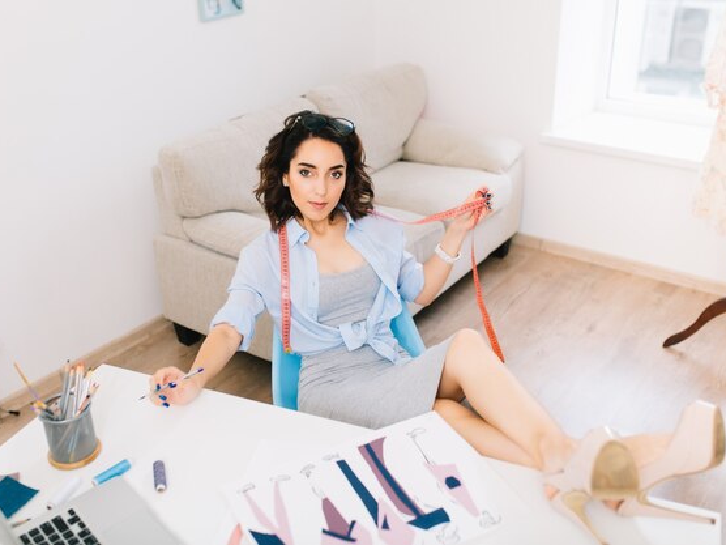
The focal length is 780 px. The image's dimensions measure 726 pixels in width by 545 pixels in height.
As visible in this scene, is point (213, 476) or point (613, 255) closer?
point (213, 476)

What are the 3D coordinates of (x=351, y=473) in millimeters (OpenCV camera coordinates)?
(-19, 338, 1319)

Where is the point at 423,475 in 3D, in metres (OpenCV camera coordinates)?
(0.10, 0.34, 1.31)

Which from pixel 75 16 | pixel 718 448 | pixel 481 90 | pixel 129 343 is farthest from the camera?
pixel 481 90

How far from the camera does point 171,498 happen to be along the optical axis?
1325 millimetres

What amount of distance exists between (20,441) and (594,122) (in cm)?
298

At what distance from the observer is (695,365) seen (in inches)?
112

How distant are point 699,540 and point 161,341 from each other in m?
2.31

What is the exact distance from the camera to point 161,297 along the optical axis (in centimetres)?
312

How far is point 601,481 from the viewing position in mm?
1150

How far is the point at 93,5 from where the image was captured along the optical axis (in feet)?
8.61

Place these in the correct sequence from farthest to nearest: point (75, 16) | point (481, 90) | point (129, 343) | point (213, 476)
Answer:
point (481, 90) > point (129, 343) > point (75, 16) > point (213, 476)

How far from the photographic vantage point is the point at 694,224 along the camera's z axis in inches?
129

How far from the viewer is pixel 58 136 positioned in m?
2.63

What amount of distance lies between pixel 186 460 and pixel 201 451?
0.03 meters

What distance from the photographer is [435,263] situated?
6.43 ft

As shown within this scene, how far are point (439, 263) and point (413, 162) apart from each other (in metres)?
1.73

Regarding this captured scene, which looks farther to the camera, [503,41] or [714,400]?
[503,41]

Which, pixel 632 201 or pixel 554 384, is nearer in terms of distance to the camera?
pixel 554 384

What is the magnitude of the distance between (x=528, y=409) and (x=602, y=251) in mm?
2304

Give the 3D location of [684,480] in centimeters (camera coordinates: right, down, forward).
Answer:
(95, 61, 232)

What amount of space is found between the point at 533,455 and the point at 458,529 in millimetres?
231

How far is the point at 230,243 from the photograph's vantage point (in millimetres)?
2654
